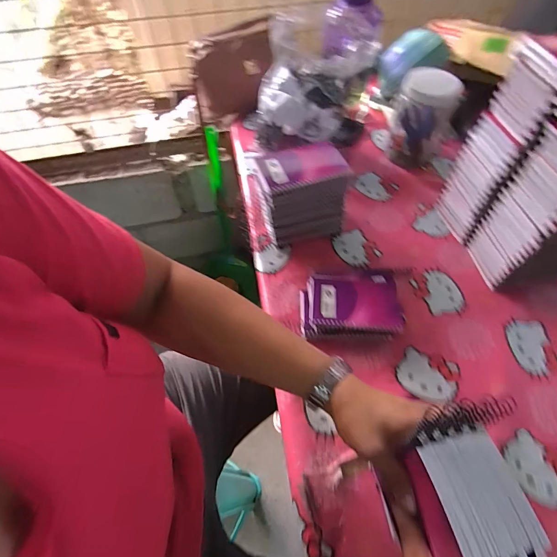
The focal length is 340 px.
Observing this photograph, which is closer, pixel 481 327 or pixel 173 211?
pixel 481 327

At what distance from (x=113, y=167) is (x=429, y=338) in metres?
0.973

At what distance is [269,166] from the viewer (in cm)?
52.1

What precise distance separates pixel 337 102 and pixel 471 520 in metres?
0.650

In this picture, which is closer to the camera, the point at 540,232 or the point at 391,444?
the point at 391,444

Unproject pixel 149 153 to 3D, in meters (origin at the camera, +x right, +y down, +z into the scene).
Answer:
(-0.385, -0.374, 1.009)

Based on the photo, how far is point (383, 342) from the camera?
0.499 meters

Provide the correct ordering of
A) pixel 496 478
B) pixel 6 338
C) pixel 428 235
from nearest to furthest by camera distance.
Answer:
1. pixel 6 338
2. pixel 496 478
3. pixel 428 235

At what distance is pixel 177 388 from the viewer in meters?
0.487

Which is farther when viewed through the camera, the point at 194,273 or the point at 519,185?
the point at 519,185

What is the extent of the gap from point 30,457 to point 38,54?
3.152 ft

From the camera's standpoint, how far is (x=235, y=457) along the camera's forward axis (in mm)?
1036

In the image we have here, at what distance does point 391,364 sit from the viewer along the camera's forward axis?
0.488m

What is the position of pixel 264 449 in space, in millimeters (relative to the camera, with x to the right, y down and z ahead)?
(-42, 512, 1011)

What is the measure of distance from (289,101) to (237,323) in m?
0.477

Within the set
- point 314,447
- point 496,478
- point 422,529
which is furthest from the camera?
point 314,447

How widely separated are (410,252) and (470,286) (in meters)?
0.109

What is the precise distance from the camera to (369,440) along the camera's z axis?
0.968 feet

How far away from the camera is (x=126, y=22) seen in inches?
29.74

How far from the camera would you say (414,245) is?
1.952 ft

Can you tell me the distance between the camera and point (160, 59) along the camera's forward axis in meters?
0.840

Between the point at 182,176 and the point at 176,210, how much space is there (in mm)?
139

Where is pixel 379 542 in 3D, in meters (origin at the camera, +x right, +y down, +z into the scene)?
(0.111, 0.289, 0.371)
